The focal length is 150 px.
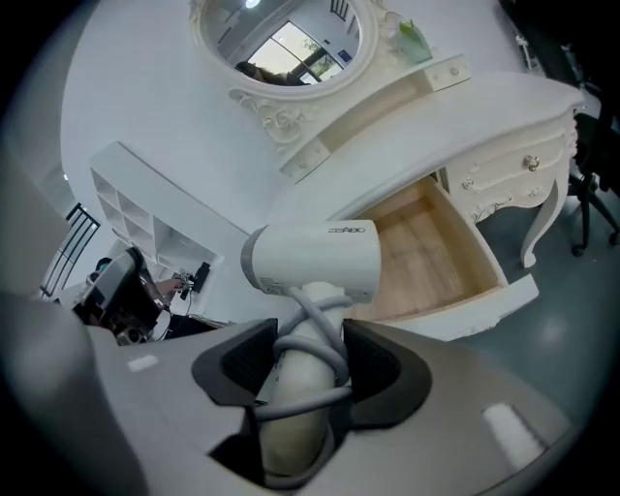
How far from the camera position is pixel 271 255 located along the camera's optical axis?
11.0 centimetres

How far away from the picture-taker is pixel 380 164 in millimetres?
231

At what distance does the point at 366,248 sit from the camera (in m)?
0.096

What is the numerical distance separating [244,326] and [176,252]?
4.925 feet

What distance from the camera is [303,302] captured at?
91mm

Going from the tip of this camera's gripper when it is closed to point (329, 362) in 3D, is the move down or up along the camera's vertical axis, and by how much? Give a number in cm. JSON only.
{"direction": "down", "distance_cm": 1.9}

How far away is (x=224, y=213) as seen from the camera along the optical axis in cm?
86.5

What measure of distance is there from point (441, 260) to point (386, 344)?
228mm

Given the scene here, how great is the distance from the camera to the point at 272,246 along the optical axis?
11.0 centimetres

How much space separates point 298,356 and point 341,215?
0.208 m

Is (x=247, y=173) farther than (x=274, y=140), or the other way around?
(x=247, y=173)

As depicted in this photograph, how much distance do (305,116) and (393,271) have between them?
0.534 metres

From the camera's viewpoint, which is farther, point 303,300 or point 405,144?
point 405,144

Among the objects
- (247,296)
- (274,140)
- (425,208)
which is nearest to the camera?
(425,208)

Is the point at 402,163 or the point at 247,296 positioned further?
the point at 247,296

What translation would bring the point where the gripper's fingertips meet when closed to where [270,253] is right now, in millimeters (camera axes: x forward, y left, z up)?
(3, 23, 48)

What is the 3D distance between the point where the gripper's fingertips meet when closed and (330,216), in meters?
0.189

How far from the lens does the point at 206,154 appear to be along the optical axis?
0.550 meters

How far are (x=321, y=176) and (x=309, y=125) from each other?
22.7 centimetres

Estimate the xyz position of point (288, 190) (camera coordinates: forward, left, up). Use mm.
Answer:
(534, 84, 215)

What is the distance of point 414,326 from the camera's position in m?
0.109

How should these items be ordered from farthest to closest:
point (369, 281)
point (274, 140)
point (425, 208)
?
1. point (274, 140)
2. point (425, 208)
3. point (369, 281)

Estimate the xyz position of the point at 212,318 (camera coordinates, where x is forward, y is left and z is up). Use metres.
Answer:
(0.750, 0.599, -0.439)

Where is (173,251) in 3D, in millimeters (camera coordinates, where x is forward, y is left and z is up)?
(1029, 1215, -42)

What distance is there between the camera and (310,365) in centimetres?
7.4

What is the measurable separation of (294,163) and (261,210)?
1.497 ft

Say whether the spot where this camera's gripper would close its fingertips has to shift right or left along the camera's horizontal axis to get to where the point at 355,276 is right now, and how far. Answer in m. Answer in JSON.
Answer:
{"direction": "right", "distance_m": 0.038}
